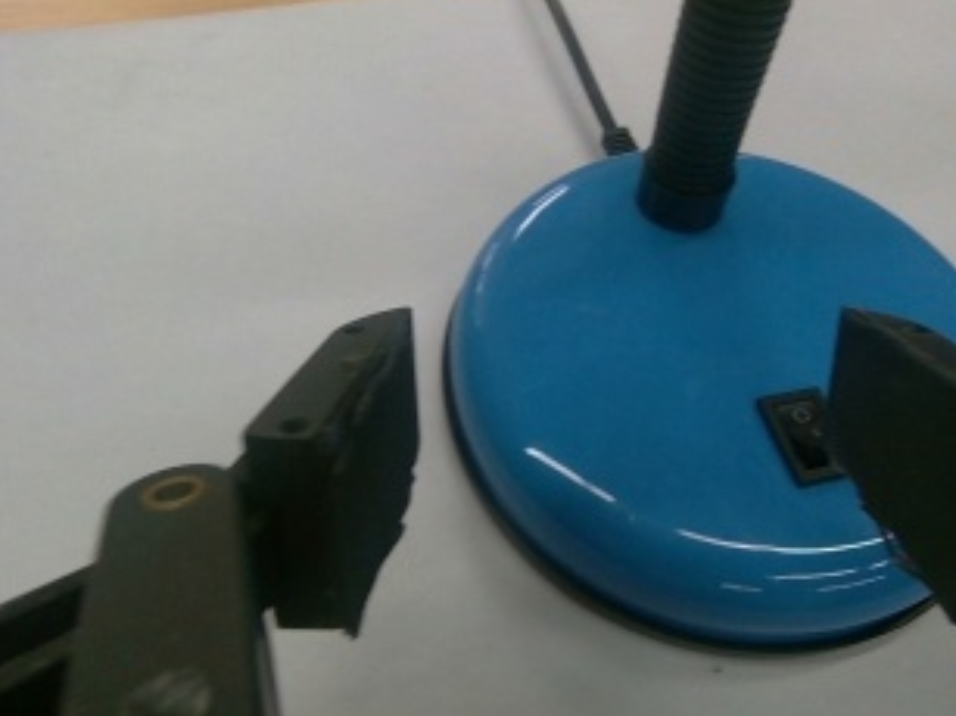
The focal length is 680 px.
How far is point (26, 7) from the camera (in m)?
0.267
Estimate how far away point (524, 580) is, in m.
0.146
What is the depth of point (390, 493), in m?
0.084
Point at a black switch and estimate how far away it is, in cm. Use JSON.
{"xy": [795, 409], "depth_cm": 14.5}
